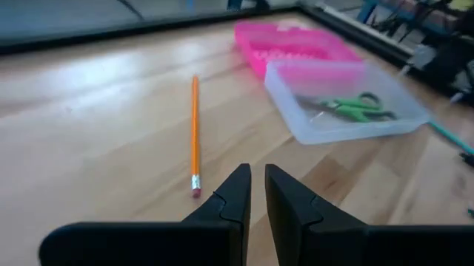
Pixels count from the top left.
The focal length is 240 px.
Q: Going to the orange pencil seen at column 194, row 133 and then back again, does the gripper move rightward first, in the camera's view?
A: no
Q: Suppose the image is a map with north at the bottom. Is the pink lid seen at column 288, row 44 north of the orange pencil seen at column 194, row 133?
A: no
Q: If a sonar at the camera pinged, whose echo would come back last, the orange pencil seen at column 194, row 133 or the pink lid seen at column 288, row 44?
A: the pink lid
Q: With +z pointing forward from the camera, does the pink lid seen at column 288, row 44 have the greater z coordinate compared with the orange pencil seen at column 194, row 133?
A: yes
Q: Moving a pointer rightward across the image, is the pink lid seen at column 288, row 44 reached after the orange pencil seen at column 194, row 133?
A: yes
